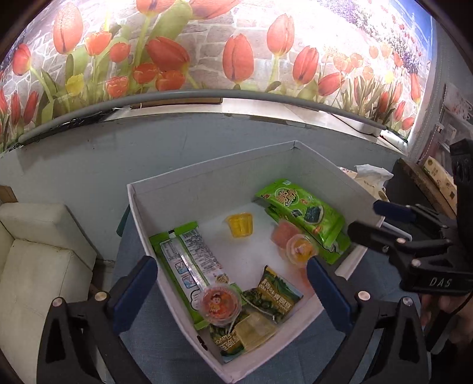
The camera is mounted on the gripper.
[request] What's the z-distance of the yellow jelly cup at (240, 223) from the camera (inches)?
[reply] 10.9 inches
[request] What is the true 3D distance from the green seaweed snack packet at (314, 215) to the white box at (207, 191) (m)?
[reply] 0.168 metres
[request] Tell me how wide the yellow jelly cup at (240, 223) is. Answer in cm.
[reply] 3.6 centimetres
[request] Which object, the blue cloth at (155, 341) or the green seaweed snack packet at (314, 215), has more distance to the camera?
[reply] the green seaweed snack packet
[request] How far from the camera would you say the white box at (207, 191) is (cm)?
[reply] 25.3 centimetres
